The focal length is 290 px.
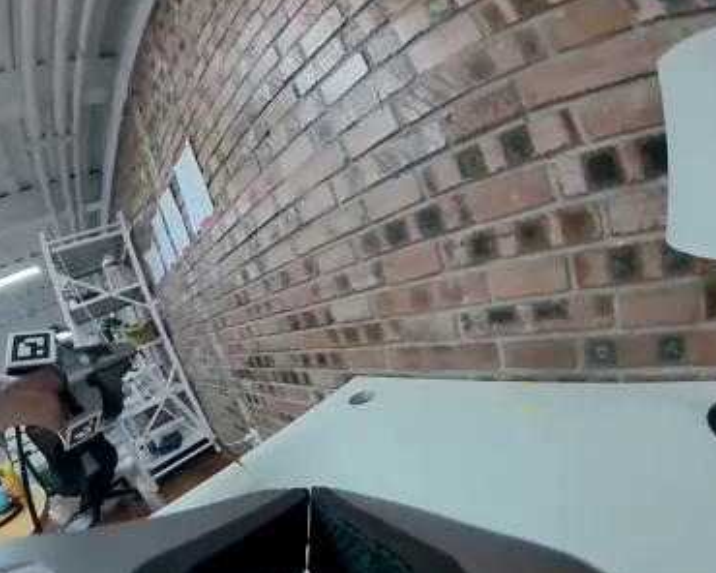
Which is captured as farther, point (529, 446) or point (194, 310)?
point (194, 310)

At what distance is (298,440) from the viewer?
0.46 metres

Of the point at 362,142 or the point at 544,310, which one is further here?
the point at 362,142

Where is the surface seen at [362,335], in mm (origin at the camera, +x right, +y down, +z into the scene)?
(12, 110, 652)

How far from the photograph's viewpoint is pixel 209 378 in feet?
4.89

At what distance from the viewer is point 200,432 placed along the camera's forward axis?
1.93 meters

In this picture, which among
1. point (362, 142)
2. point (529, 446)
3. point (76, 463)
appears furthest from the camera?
point (76, 463)

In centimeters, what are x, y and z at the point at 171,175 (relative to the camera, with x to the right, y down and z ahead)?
(-75.4, -50.3, 107.2)

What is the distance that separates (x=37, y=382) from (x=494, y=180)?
654 millimetres

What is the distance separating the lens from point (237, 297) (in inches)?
38.53

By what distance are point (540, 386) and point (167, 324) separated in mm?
2148

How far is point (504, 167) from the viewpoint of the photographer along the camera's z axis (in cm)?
40.1

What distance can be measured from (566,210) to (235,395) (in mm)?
1447

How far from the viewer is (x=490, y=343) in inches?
18.57

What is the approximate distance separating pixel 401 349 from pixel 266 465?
0.35 meters

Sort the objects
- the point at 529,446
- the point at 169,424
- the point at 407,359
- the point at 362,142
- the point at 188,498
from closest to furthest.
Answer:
the point at 529,446 < the point at 188,498 < the point at 362,142 < the point at 407,359 < the point at 169,424

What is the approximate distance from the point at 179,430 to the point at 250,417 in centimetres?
133.6

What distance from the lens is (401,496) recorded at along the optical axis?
278 mm

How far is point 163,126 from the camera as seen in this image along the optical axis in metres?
1.02

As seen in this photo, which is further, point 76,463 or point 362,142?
point 76,463

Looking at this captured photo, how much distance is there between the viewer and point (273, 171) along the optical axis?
69.1 centimetres

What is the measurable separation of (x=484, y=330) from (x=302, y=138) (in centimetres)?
52.1

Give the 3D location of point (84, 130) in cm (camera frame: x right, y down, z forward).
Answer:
(-201.7, -135.7, 162.8)
